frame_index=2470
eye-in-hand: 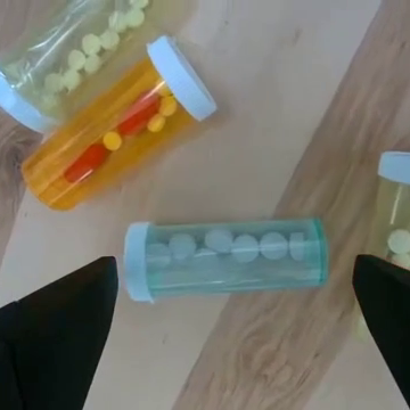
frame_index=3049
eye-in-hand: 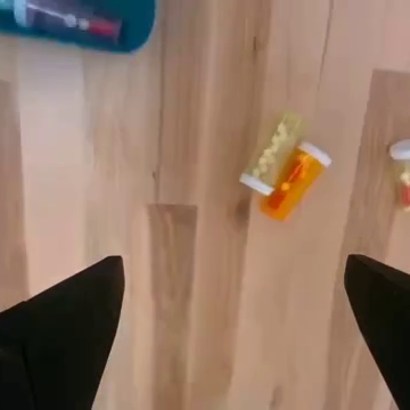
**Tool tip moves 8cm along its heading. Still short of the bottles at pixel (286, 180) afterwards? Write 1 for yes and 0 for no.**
1

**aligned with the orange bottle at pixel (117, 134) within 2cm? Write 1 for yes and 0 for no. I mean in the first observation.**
0

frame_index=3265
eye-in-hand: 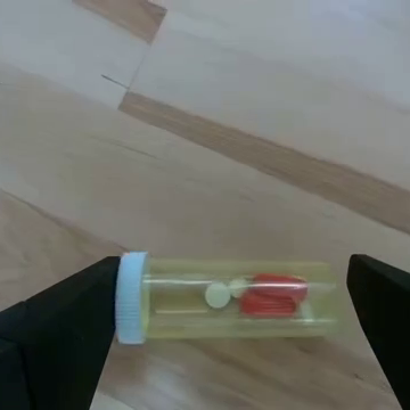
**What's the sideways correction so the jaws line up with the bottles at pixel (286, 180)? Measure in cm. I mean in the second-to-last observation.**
right 5.1

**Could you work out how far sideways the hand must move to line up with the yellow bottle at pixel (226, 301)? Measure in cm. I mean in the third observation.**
left 0.4

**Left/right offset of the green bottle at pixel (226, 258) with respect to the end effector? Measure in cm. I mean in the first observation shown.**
left 0.4

